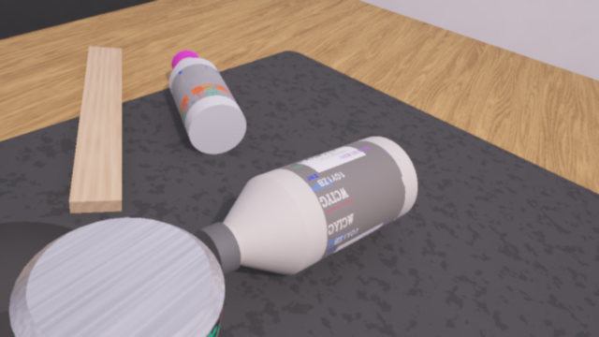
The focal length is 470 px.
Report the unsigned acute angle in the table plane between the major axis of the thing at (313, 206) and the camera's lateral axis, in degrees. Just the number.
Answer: 42
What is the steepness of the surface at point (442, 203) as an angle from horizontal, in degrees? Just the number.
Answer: 0
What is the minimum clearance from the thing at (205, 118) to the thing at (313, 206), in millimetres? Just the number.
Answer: 80
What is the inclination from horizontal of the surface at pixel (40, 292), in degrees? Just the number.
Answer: 0
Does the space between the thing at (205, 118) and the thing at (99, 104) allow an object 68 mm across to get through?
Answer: no
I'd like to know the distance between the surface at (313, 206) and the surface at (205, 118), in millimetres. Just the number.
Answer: 147
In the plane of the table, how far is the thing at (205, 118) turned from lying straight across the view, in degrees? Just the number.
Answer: 67
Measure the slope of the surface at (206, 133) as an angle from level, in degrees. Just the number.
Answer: 90
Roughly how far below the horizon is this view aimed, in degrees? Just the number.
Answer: 35
